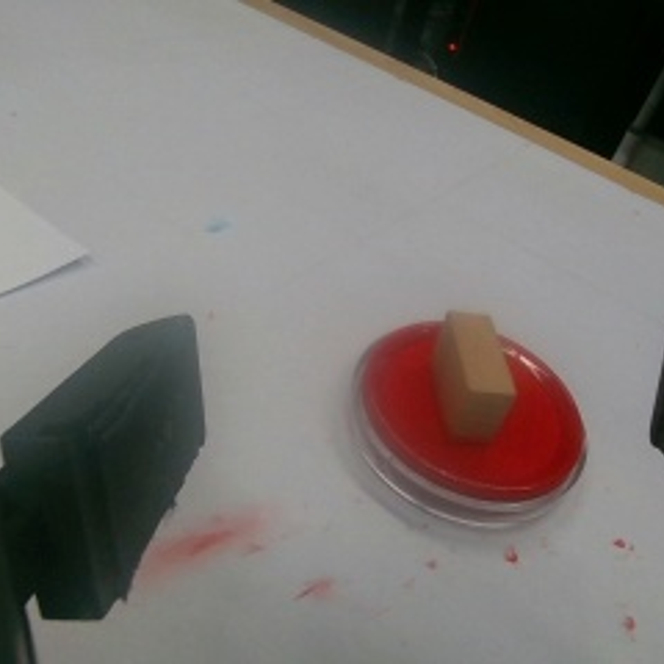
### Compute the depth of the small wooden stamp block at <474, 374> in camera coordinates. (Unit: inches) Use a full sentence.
The small wooden stamp block at <474, 374> has a depth from the camera of 7 inches.

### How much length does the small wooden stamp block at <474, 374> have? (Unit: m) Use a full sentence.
The estimated length of the small wooden stamp block at <474, 374> is 0.04 meters.

